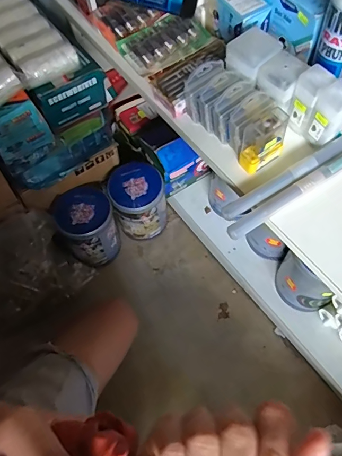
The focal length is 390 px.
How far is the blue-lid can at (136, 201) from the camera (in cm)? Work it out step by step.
Edge pixels: (138, 162), (138, 240)
Real size ≈ 17.3 cm
Size in pixels = 240 − 162 = 78 px
Distance from the camera = focal length × real size ÷ size in pixels = 390 × 17.3 ÷ 78 = 86.5 cm
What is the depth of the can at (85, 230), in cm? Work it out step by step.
Edge pixels: (72, 189), (107, 264)
Real size ≈ 17.7 cm
Size in pixels = √((107 − 72)² + (264 − 189)²) = 83 px
Distance from the camera = focal length × real size ÷ size in pixels = 390 × 17.7 ÷ 83 = 83.2 cm
